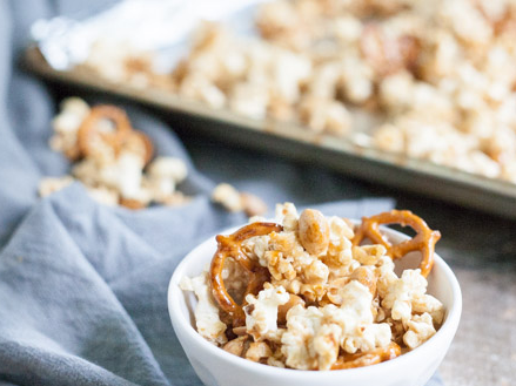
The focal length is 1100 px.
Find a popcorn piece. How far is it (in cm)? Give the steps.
Location: (205, 310)
Opposite edges: (191, 277), (220, 344)
Span in pixels = √((220 - 191)² + (344 - 277)²) = 73 px
Real span ≈ 3.0 cm
Depth = focal length × real span / span in pixels = 1100 × 3.0 / 73 = 45.2 cm
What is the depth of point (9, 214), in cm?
59.2
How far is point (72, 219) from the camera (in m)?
0.57
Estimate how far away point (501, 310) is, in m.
0.57
